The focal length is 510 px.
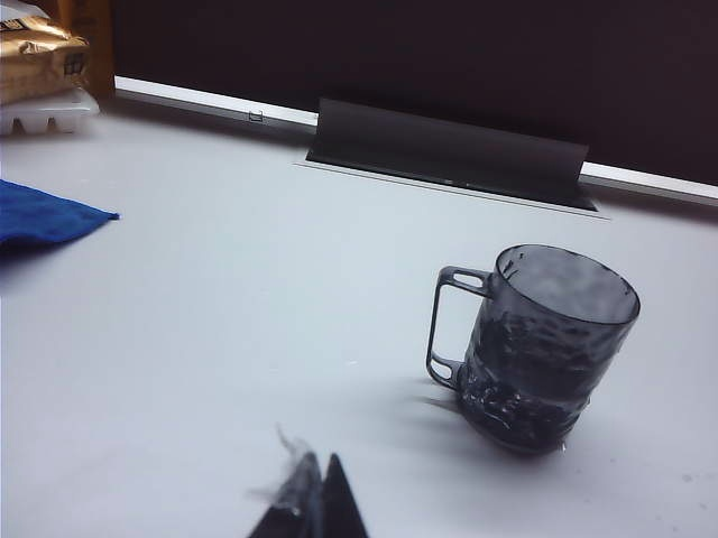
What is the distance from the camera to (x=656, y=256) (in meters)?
0.554

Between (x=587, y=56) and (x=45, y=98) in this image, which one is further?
(x=587, y=56)

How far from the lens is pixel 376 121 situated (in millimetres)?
681

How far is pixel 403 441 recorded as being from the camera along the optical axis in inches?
11.24

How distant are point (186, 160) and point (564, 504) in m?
0.488

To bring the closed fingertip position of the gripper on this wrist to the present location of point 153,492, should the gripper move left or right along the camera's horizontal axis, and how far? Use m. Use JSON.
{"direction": "left", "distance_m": 0.090}

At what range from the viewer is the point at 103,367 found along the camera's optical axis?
11.63 inches

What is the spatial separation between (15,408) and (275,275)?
0.624 ft

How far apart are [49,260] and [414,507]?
307 mm

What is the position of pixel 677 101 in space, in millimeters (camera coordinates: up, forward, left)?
(224, 676, -408)

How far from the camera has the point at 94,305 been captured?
0.339m

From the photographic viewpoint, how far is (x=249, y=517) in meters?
0.234

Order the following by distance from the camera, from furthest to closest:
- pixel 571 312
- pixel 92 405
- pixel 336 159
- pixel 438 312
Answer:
pixel 336 159, pixel 438 312, pixel 571 312, pixel 92 405

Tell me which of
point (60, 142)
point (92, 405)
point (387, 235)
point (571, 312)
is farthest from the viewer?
point (60, 142)

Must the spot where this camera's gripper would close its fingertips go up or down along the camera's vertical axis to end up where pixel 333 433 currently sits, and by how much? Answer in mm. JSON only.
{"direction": "down", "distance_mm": 52}

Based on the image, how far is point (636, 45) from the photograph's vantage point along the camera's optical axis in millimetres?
642

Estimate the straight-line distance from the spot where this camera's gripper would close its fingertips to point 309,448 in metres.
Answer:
0.186

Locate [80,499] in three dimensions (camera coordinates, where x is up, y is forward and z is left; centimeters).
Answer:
(-10.2, 22.8, 12.9)

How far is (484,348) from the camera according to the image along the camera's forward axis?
28.3cm

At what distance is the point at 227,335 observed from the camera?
0.335 metres

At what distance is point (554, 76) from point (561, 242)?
0.257 metres

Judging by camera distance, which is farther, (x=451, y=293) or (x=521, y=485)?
(x=451, y=293)

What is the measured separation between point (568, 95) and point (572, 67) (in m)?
0.035

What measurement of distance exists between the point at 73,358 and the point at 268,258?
0.543ft

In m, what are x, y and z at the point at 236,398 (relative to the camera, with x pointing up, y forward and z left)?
(-0.073, 0.292, 0.076)

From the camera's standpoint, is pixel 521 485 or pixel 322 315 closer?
pixel 521 485

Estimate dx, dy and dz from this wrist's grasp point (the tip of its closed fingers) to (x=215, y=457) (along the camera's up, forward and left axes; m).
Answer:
(-0.057, 0.162, 0.067)
